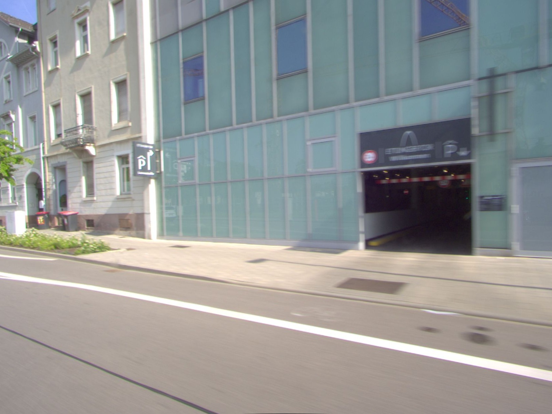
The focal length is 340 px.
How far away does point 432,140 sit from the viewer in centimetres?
972

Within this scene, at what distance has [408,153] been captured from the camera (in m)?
10.1

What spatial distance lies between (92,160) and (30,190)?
8.79 m

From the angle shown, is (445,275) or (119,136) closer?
(445,275)

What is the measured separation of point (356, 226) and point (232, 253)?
13.9 feet

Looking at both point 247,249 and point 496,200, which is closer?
point 496,200

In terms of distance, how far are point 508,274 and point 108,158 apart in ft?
60.7

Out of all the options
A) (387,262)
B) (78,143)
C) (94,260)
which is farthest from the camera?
(78,143)

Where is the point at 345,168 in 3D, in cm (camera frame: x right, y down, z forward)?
(231, -122, 1122)

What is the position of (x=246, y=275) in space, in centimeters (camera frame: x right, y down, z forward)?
(-71, 161, 825)

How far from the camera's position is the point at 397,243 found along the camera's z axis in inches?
511

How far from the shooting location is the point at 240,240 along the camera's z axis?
13.7 meters

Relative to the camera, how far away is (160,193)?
16479 mm

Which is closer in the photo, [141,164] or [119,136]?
[141,164]

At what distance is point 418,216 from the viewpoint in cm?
1911

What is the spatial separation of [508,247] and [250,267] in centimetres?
679

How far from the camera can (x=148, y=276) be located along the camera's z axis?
8814 mm

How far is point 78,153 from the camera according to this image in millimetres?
19852

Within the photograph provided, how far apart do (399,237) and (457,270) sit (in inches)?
280

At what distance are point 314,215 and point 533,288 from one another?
681 centimetres

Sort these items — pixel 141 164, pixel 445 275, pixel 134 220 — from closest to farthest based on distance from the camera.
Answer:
pixel 445 275 < pixel 141 164 < pixel 134 220

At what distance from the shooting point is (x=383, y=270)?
26.6 feet

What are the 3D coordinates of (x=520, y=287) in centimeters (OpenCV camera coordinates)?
(459, 145, 621)
